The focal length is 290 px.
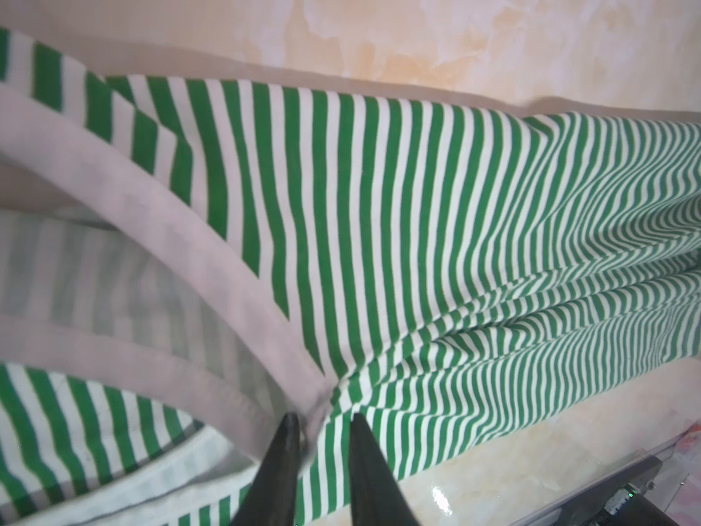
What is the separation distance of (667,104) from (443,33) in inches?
6.51

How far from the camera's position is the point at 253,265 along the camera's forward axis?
102mm

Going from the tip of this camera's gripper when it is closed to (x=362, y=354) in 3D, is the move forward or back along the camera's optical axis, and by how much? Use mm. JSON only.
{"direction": "forward", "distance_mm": 40}

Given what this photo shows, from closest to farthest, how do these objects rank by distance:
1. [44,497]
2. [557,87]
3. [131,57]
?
1. [131,57]
2. [44,497]
3. [557,87]

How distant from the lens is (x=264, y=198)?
9.7 cm

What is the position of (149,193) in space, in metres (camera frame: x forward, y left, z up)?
(0.074, 0.054, 0.017)

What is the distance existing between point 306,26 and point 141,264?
8.8 centimetres

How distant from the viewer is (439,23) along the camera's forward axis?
11.3 centimetres

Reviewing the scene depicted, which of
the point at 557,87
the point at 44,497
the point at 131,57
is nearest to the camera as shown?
the point at 131,57

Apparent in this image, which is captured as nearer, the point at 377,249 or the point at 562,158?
the point at 377,249

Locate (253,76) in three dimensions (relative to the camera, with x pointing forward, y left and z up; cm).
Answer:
(9.1, 3.1, 5.5)

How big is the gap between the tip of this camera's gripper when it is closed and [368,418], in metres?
0.066

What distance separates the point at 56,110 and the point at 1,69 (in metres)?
0.011

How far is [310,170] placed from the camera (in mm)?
101

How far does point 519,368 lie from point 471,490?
0.129m

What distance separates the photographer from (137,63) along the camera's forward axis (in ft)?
0.255

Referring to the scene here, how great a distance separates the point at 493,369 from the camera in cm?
18.5

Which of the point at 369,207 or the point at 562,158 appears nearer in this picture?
the point at 369,207

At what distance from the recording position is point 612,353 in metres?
0.249

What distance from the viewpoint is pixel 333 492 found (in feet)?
0.522

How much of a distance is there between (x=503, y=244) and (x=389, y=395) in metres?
0.090

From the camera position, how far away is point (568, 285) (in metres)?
0.189

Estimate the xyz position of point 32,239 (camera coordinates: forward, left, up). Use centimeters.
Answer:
(7.4, 8.8, 0.6)

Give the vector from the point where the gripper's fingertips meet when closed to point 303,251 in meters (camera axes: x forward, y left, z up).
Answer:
(0.017, 0.009, 0.055)

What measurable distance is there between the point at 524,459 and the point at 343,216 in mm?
290

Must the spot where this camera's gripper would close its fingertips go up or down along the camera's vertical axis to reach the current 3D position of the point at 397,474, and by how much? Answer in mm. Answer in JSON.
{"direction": "down", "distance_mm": 68}

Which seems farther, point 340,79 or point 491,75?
point 491,75
